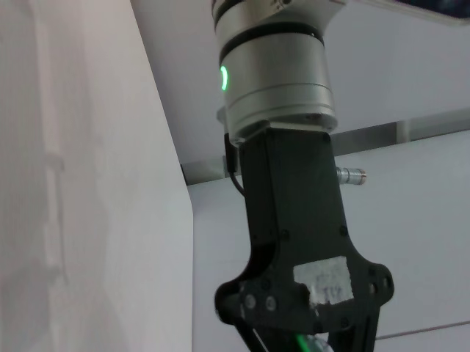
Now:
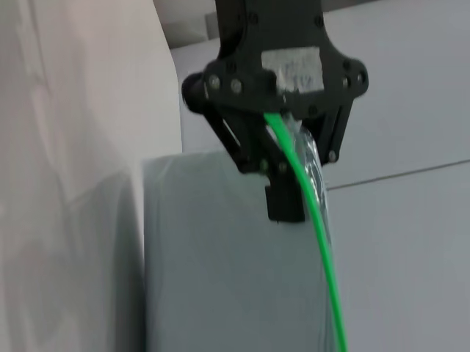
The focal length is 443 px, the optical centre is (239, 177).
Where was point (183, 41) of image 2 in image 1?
[201, 177]
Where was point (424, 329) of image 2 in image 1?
out of view
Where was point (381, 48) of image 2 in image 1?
[392, 193]
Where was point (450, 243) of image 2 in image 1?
out of view
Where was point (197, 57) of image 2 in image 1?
[213, 193]
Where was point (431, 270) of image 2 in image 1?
out of view
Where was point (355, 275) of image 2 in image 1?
out of view
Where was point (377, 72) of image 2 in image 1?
[389, 216]
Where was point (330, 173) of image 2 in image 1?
hidden
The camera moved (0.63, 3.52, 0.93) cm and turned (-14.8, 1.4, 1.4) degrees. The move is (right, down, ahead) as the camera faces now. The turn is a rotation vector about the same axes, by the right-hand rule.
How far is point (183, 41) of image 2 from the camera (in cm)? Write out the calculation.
Match in image 1: (201, 177)
Lens distortion: small
Corrected for the turn = (201, 177) rotated by (14.8, -1.4, -1.4) degrees = (187, 61)
Parallax in y = 61 - 41 = 20 px
Pixels from centre = 61 - 177 = -116 px
Depth = (focal length * move down - pixels from centre * move ahead) / parallax = (443 * 3.52 - (-116) * 0.93) / 20 = (1559.36 - (-107.88)) / 20 = 1667.24 / 20 = 83.4 cm
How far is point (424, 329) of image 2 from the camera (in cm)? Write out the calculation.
Match in image 1: out of view, so can't triangulate
Estimated depth ≈ 44.2 cm
